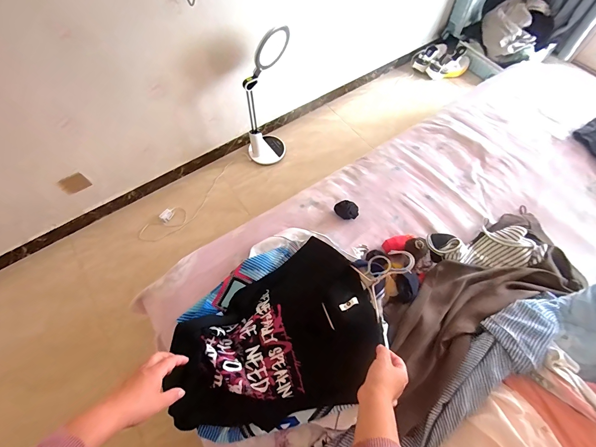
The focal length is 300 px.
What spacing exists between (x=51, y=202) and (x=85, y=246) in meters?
0.24

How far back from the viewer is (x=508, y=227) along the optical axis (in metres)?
0.86

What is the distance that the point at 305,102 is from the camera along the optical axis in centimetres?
167.2

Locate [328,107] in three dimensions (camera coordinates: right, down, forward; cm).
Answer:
(17.8, -66.7, 172.7)

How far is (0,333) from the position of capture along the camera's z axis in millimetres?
1211

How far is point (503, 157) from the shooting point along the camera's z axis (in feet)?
3.30

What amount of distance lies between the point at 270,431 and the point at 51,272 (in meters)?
1.22

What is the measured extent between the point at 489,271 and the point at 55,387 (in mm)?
1598

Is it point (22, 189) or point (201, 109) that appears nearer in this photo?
point (22, 189)

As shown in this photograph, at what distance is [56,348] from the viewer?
1.23 m

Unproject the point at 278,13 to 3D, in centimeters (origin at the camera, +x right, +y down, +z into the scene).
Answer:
(-7.9, -85.3, 121.8)

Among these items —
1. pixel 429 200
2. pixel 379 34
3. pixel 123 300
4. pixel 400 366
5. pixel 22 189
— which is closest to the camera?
pixel 400 366

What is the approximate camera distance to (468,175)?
0.98 m

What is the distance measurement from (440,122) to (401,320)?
750mm

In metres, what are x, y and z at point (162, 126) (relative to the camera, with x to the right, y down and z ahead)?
(-0.606, -0.433, 1.333)

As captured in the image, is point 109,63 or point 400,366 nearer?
point 400,366

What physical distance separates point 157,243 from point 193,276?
67.2cm

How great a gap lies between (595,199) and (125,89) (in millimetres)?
1651

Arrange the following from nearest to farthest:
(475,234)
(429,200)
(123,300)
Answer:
1. (475,234)
2. (429,200)
3. (123,300)

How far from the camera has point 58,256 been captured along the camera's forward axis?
4.338ft

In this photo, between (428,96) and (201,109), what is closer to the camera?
(201,109)

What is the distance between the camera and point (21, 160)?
1.03m

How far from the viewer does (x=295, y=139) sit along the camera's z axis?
5.330 ft
